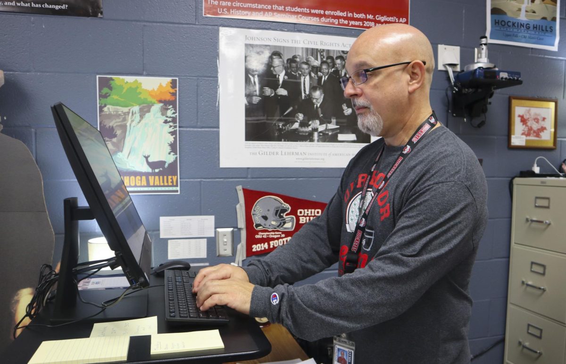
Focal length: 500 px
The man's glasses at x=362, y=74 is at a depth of 122.1 cm.
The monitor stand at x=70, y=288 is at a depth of 105.6 cm.
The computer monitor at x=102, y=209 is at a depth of 88.8 cm.
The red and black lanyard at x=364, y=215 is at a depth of 119.2 cm.
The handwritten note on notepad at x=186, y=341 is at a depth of 90.5 cm.
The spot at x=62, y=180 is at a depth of 169.2 cm.
